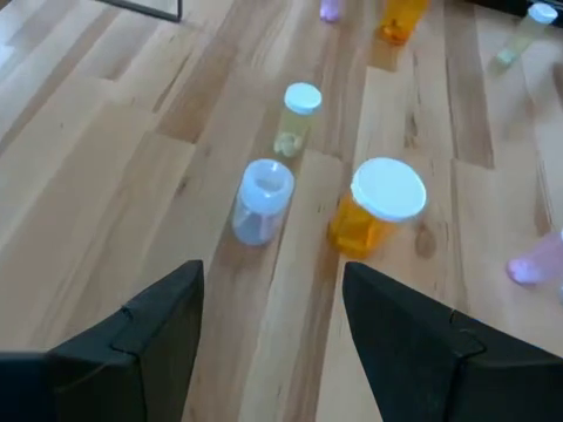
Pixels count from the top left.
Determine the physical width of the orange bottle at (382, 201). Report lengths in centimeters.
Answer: 4.1 centimeters.
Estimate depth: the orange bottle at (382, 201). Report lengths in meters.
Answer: 0.227 meters.
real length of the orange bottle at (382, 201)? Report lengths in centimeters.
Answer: 7.6 centimeters.
